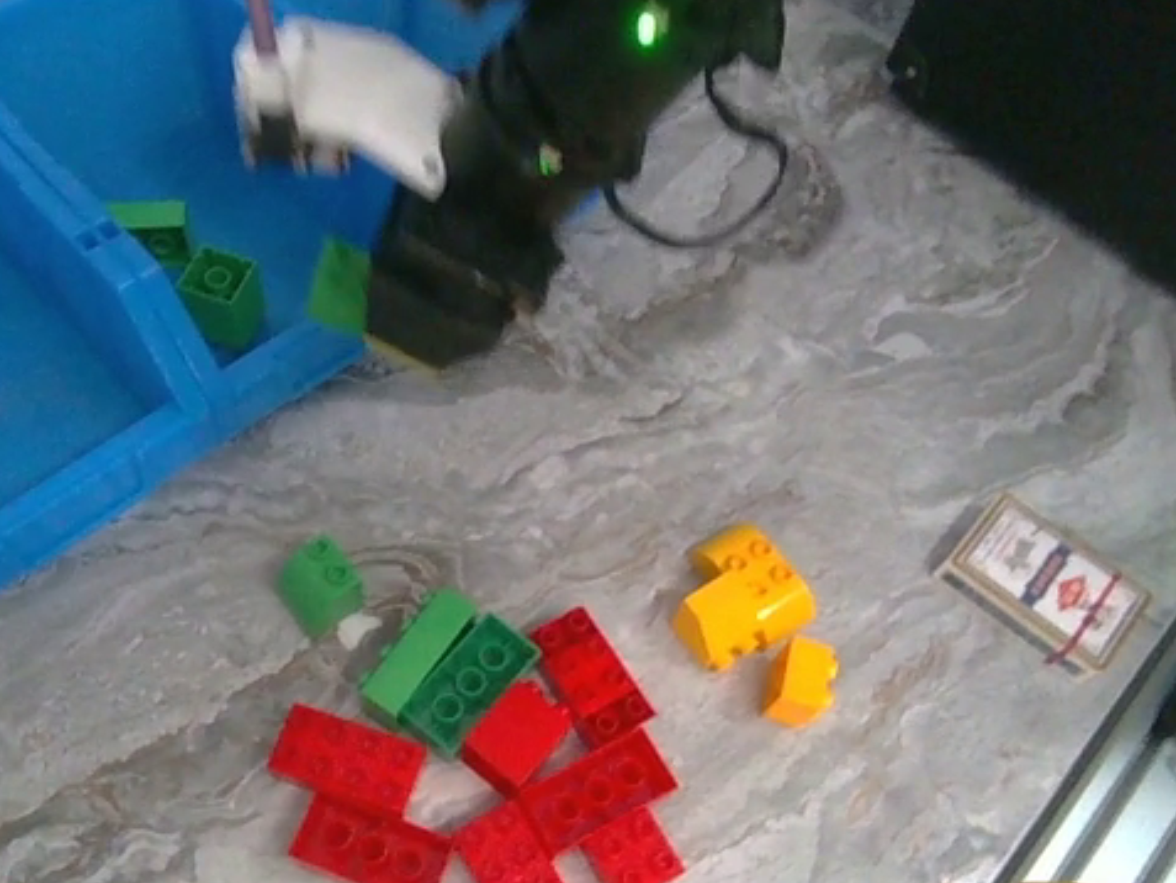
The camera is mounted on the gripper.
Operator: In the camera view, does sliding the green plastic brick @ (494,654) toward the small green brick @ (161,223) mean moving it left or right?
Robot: left
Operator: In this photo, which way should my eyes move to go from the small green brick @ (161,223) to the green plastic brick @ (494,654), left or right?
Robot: right
